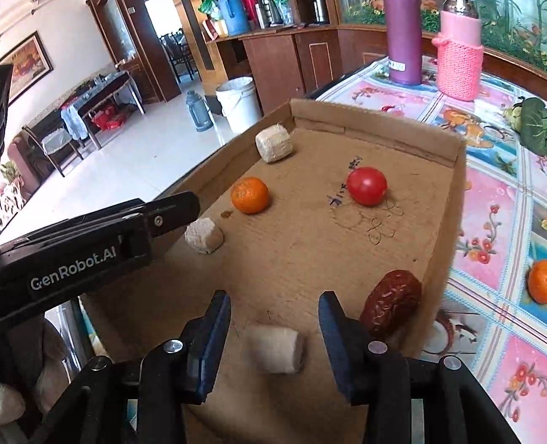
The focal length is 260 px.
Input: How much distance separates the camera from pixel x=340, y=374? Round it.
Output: 0.07 meters
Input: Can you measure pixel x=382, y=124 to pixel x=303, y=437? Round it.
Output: 0.27 meters
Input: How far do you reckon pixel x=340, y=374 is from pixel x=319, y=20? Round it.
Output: 1.69 meters
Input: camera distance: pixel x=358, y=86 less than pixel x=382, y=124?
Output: nope
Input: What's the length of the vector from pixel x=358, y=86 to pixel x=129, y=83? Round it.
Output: 3.69 meters
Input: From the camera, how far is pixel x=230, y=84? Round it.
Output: 1.82 meters
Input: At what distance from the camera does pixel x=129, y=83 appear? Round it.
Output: 2.83 meters
